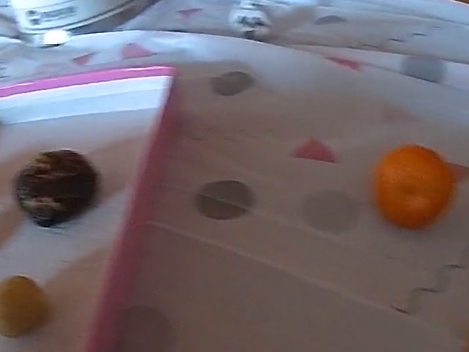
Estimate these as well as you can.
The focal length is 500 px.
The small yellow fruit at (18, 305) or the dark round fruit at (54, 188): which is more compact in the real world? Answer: small yellow fruit
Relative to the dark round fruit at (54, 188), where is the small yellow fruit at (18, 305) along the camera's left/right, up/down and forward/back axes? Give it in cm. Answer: 0.1 left, 5.5 down and 4.5 back
